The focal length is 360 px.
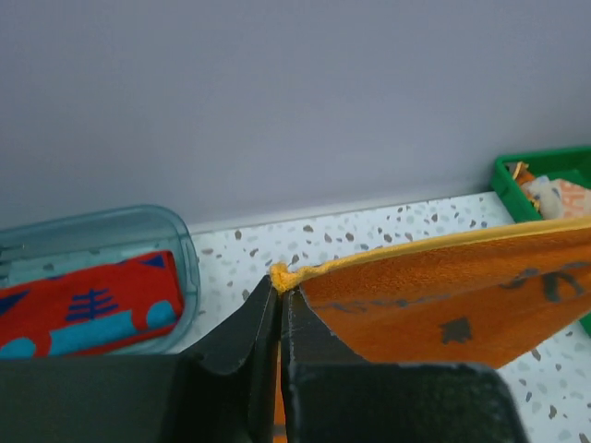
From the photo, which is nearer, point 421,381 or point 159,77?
point 421,381

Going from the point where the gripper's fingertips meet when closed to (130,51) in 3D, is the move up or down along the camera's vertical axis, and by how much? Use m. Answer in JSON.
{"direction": "up", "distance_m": 0.222}

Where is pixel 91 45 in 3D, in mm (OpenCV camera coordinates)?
(-232, -198, 393)

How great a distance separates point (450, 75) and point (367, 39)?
15.4 cm

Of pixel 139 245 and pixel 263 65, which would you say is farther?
pixel 139 245

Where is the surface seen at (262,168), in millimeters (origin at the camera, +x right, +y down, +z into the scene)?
(-65, -93, 602)

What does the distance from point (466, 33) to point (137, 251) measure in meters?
0.61

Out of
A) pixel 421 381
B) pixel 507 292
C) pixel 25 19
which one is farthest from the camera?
pixel 25 19

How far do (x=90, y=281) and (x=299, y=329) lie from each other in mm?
566

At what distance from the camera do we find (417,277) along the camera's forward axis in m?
0.18

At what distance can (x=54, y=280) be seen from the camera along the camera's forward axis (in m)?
0.54

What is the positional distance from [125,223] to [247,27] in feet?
1.21

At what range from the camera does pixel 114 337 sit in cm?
50.5

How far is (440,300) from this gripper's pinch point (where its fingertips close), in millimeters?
96

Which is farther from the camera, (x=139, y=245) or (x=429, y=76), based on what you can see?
(x=139, y=245)

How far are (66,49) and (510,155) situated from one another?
29.47 inches

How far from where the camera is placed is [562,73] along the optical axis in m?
0.57

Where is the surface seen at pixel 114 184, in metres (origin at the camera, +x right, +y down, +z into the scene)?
(-0.294, -0.063, 0.561)

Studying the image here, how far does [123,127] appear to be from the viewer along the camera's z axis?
48.5cm

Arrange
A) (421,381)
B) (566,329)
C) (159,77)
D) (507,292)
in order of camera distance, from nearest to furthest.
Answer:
(421,381), (507,292), (159,77), (566,329)

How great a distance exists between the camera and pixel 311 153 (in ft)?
1.97

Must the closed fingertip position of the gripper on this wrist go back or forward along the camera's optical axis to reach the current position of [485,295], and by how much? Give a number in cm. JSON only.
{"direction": "forward", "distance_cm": 5.6}

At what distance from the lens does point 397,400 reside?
0.104 feet

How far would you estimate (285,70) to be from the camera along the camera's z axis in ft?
1.53

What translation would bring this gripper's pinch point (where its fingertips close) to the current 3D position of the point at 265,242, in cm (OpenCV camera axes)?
(-5.6, 0.8, 49.9)

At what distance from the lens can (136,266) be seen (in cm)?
56.4

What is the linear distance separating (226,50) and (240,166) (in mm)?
196
